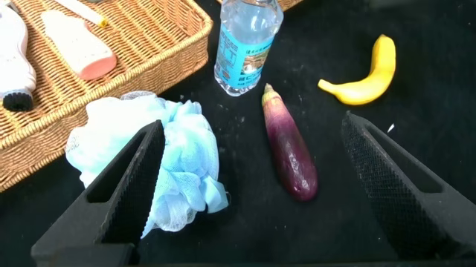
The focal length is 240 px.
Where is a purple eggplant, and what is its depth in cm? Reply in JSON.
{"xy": [291, 156], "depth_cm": 28.5}
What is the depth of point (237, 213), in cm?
27.9
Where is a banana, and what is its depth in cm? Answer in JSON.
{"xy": [358, 93], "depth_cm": 35.7}
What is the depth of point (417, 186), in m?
0.082
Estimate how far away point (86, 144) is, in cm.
18.3
